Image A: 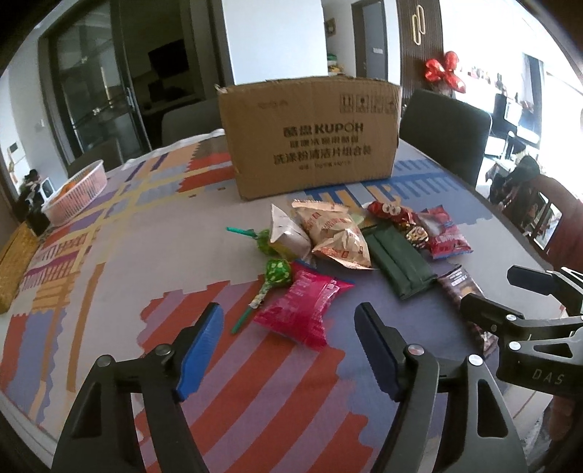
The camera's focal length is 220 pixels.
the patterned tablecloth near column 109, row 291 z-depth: 8.2 inches.
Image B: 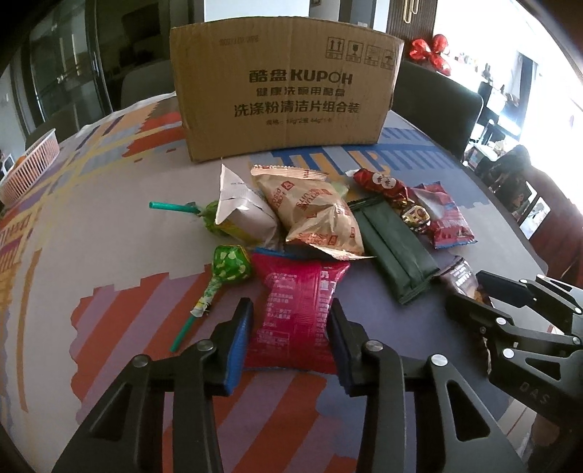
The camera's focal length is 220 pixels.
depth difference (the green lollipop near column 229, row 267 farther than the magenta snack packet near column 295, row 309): 0.8 inches.
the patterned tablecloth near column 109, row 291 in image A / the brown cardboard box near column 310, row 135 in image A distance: 12.4 inches.
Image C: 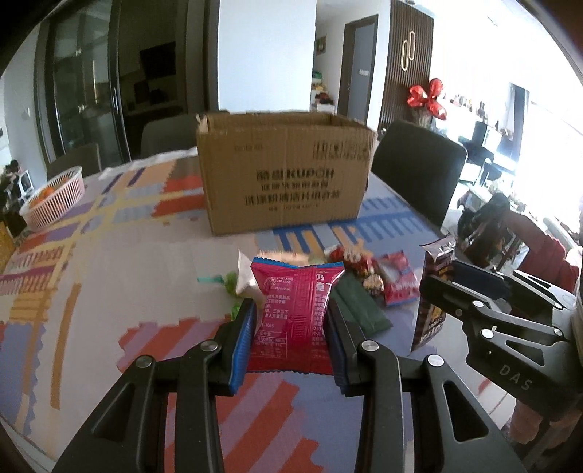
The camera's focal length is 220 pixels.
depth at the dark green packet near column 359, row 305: 8.8 inches.
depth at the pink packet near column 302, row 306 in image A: 6.0 inches.
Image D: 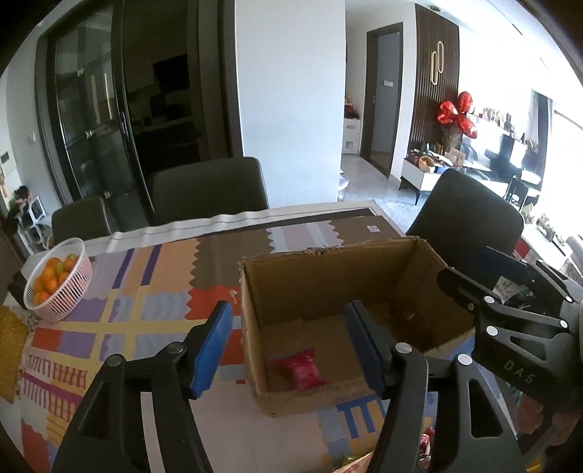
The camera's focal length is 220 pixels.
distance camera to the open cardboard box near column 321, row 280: 10.8 inches.
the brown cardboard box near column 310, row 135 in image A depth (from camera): 9.7 inches.
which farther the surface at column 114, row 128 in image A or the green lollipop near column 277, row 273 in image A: The surface at column 114, row 128 in image A.
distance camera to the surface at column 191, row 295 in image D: 15.0 inches.
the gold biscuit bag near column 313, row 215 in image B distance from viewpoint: 4.9 inches.
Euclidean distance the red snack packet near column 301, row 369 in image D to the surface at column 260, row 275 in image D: 5.5 inches.
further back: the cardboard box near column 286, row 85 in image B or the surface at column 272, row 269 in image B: The cardboard box near column 286, row 85 in image B.
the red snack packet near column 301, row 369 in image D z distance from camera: 10.4 inches.
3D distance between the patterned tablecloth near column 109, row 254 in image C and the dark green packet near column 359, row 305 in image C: 14.5 inches.
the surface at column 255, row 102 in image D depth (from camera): 39.9 inches.
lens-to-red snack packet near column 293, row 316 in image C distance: 3.9 inches.
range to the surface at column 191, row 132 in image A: 27.6 inches.
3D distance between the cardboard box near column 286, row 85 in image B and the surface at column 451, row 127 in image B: 24.8 inches.
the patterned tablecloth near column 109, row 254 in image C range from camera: 10.7 inches.
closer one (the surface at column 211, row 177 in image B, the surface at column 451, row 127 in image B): The surface at column 211, row 177 in image B.
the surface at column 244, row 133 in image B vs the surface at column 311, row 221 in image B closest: The surface at column 311, row 221 in image B.
